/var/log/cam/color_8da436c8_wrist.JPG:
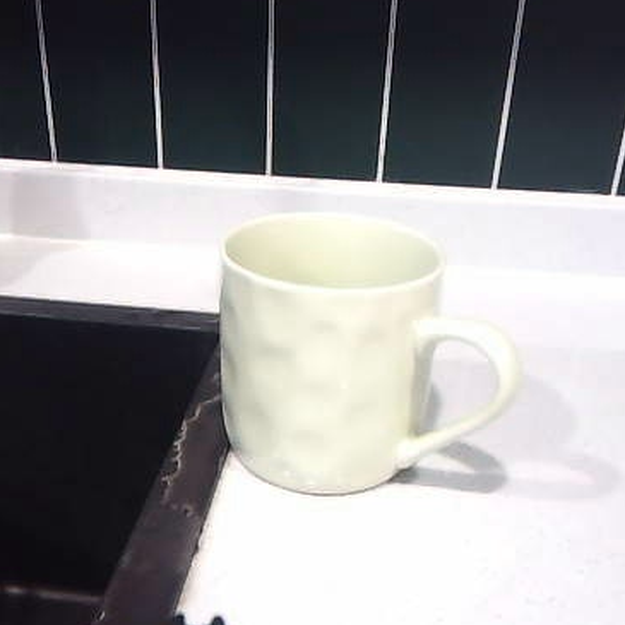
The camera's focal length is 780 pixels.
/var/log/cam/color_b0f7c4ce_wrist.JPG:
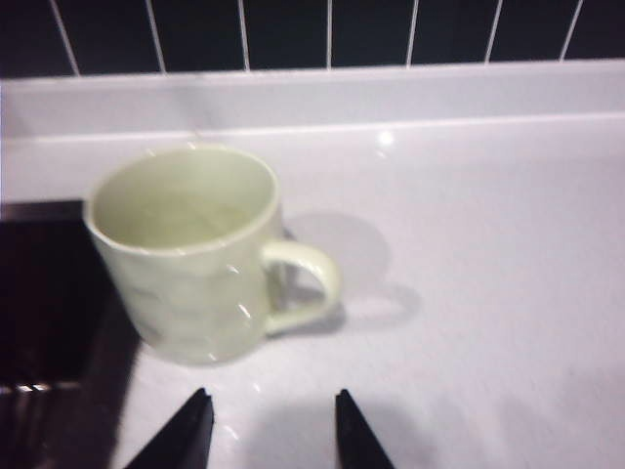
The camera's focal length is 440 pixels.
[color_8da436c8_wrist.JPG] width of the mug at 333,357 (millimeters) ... 111
